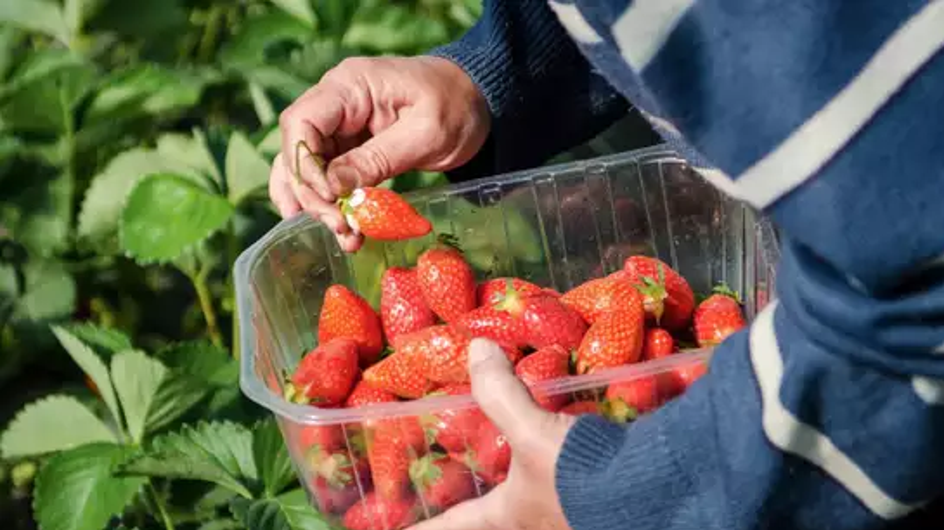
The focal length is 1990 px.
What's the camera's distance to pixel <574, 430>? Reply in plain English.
Pixel <574, 430> lies at roughly 60.4 cm from the camera.
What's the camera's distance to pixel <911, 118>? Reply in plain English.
Pixel <911, 118> lies at roughly 50.5 cm from the camera.
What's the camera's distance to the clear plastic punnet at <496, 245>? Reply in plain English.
The clear plastic punnet at <496, 245> lies at roughly 78.5 cm from the camera.
